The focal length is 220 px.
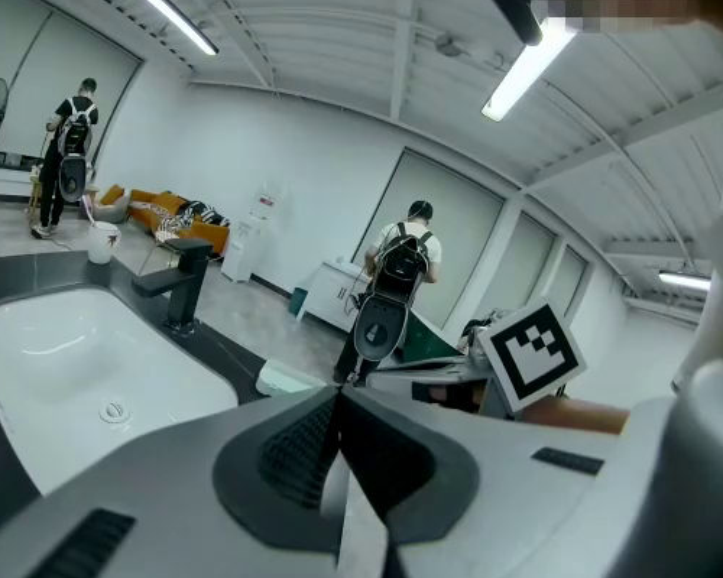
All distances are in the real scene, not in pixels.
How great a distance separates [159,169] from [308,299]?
3.674 m

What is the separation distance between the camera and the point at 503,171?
241.4 cm

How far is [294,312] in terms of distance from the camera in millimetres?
2505

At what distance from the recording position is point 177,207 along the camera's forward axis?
2425 mm

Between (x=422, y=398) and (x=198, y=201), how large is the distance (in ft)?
11.824

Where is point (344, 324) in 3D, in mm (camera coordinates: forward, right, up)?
(2440, -183, -402)

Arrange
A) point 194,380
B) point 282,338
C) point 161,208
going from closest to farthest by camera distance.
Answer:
point 194,380 < point 282,338 < point 161,208

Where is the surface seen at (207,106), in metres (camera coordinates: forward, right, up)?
(2.432, -2.493, 3.100)

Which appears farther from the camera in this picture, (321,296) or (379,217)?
(379,217)

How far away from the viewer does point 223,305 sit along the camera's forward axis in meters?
1.892

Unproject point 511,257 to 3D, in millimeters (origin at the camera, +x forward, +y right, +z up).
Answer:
(2849, 2147, 426)

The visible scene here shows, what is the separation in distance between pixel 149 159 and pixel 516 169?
19.439 feet

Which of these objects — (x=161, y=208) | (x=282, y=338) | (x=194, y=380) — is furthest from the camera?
(x=161, y=208)

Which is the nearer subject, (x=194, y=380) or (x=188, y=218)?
(x=194, y=380)

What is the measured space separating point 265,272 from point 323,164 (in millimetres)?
1717

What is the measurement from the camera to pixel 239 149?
260.0 centimetres

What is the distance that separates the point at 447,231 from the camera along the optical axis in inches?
113.01

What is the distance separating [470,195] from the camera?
2.777m

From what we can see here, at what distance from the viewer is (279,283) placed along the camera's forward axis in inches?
114.95

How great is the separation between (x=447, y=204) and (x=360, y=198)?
1.185 meters

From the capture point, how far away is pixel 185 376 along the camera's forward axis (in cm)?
29.3

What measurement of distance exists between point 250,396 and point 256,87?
13.053ft
